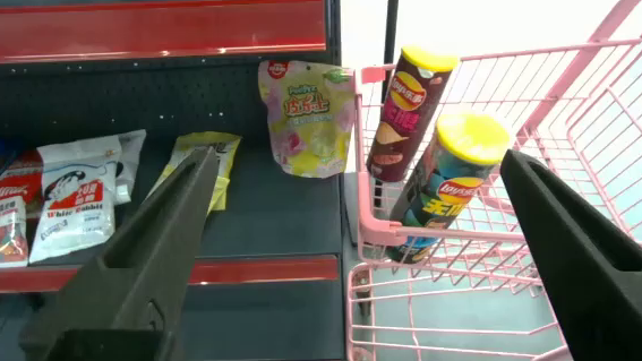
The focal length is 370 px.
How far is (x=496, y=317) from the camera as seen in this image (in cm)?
103.5

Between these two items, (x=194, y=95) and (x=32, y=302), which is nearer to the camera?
(x=194, y=95)

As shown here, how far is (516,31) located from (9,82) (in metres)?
2.30

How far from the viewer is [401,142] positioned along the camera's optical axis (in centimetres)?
49.6

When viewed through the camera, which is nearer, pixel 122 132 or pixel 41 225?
pixel 41 225

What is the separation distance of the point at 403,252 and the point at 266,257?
0.25 metres

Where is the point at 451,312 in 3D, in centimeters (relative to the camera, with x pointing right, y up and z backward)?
(36.8, -37.5, -105.0)

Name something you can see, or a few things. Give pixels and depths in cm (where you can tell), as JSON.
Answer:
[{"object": "yellow lid", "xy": [474, 138], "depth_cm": 32.3}, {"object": "pink wire cart", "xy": [602, 106]}, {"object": "maroon can", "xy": [404, 111], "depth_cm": 46.2}, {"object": "pale green bag", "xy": [308, 117], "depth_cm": 64.7}]

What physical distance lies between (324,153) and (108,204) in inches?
15.22

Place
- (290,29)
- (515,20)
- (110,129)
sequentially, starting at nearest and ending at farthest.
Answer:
(290,29) < (110,129) < (515,20)

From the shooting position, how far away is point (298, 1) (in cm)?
27.6

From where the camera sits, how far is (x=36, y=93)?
2.365ft

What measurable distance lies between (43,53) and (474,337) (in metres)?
1.08

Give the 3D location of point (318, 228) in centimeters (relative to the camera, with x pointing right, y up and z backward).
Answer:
(-0.3, -8.1, -63.5)

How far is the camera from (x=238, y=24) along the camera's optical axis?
28.4 cm

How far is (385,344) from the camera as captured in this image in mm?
970

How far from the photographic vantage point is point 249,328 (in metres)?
0.93

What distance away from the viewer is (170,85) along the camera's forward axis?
0.70 m
